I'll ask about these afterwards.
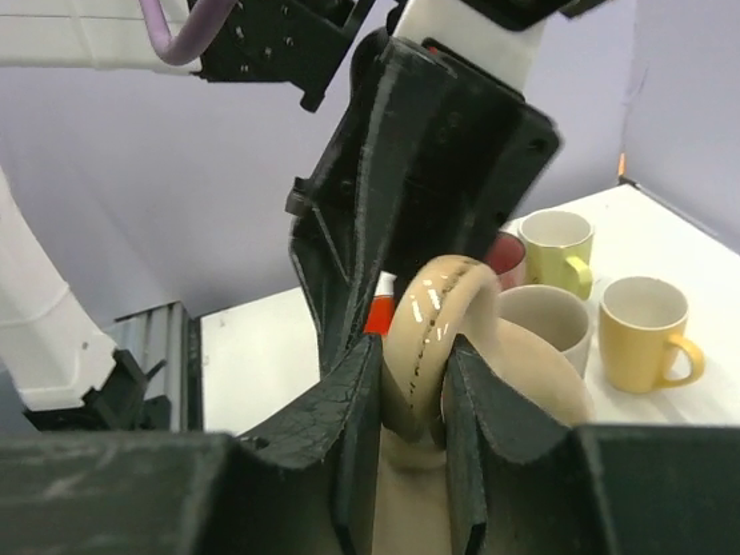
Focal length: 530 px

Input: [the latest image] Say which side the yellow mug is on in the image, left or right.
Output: right
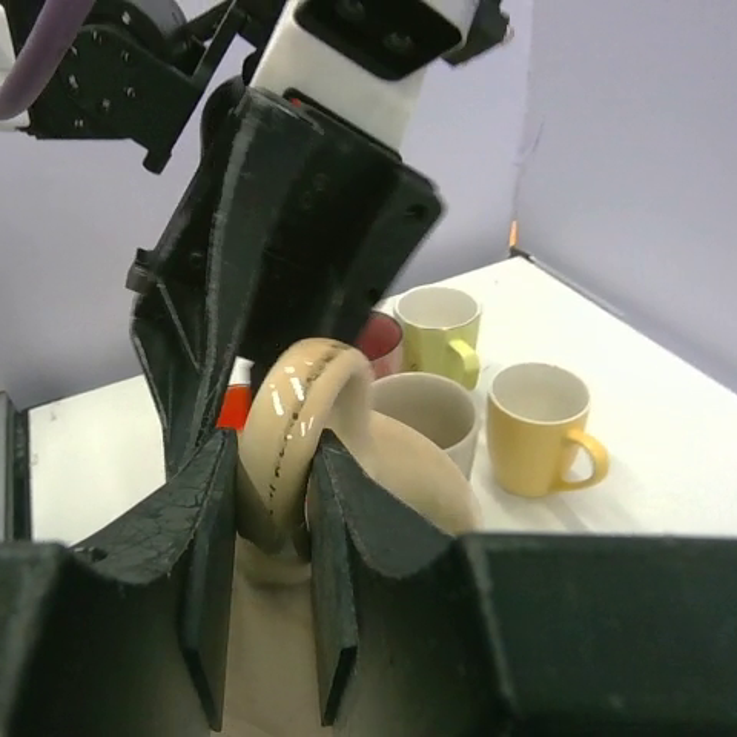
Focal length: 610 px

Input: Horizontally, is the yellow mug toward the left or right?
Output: right
